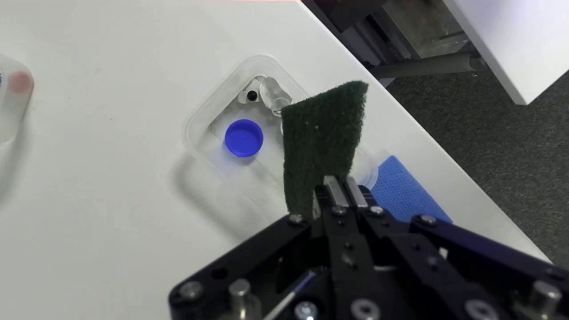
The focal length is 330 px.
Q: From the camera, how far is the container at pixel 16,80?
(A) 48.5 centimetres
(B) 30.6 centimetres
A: B
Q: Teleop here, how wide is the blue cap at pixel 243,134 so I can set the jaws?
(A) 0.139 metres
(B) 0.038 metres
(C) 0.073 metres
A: B
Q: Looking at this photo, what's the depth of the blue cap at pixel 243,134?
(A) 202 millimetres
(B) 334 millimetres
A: B
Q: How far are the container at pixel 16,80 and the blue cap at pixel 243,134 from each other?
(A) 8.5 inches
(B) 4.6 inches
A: A
